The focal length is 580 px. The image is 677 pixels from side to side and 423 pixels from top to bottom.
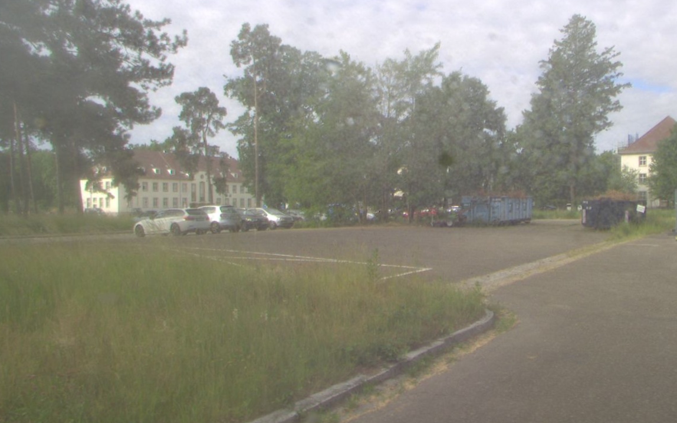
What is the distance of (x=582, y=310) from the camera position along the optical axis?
8.11m

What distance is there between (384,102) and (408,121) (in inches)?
66.1

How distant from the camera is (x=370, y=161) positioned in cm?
3311

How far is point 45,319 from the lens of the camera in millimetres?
6938

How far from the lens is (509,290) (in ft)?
33.3

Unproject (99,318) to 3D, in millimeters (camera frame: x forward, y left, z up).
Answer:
(6762, 2634, -1144)

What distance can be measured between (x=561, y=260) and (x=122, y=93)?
15.5 meters

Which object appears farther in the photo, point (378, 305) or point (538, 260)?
point (538, 260)

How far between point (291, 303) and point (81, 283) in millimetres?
2934

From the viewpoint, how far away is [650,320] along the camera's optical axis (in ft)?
23.4

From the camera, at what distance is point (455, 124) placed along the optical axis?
31.7m

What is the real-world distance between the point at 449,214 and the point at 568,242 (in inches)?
624

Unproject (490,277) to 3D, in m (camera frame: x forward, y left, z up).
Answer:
(12.59, -3.39, -1.41)

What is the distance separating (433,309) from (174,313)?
307 cm

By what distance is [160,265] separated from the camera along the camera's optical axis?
747 centimetres

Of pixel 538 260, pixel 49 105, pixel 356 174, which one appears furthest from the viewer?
pixel 356 174

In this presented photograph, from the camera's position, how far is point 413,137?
34216 millimetres

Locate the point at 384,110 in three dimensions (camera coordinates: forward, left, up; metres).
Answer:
(33.67, -2.77, 5.68)

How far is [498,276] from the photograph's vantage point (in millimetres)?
12744

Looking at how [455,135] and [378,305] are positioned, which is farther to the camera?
[455,135]

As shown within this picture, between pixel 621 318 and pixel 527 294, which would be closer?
pixel 621 318

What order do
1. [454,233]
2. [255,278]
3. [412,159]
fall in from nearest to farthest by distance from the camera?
[255,278], [454,233], [412,159]

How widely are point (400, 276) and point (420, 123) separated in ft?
87.5
